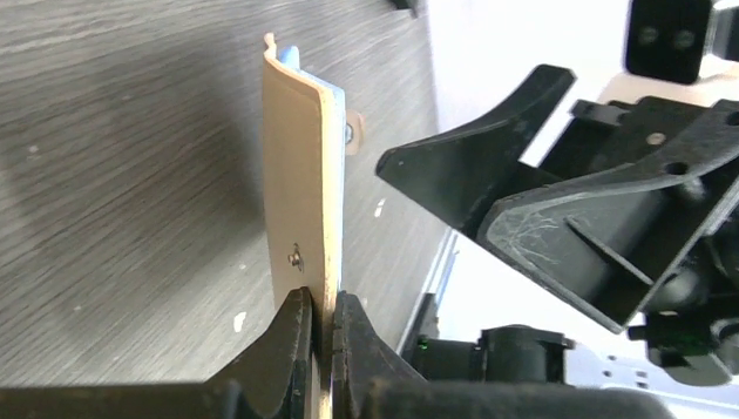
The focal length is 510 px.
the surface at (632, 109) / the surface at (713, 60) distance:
3.7 centimetres
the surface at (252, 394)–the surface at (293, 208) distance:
7.3 centimetres
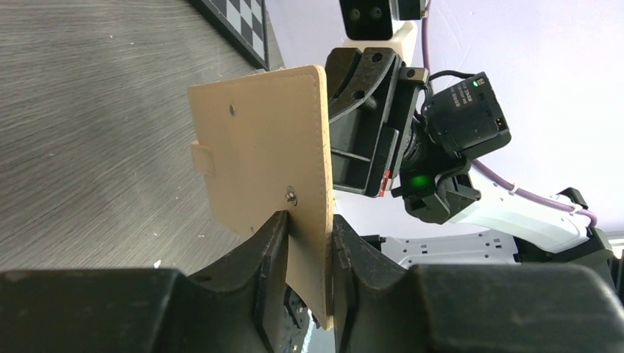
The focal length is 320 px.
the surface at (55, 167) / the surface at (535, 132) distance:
81.1 centimetres
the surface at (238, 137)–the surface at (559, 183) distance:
82.3 centimetres
